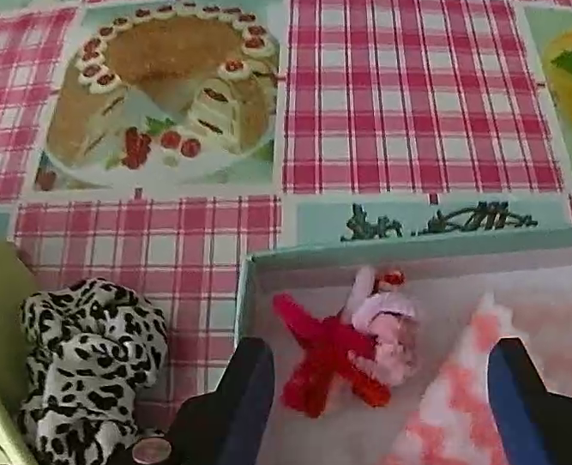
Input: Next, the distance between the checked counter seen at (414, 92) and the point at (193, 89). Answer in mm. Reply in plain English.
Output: That's roughly 104 mm.
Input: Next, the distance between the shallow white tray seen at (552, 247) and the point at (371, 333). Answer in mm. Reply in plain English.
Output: That's roughly 77 mm.
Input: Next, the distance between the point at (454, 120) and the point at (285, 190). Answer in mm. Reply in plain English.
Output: That's roughly 83 mm.
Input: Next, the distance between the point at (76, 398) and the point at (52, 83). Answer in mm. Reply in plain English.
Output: That's roughly 170 mm.
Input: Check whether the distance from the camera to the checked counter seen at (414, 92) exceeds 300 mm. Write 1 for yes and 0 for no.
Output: 0
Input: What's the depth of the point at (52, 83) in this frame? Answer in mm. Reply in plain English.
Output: Roughly 248 mm.
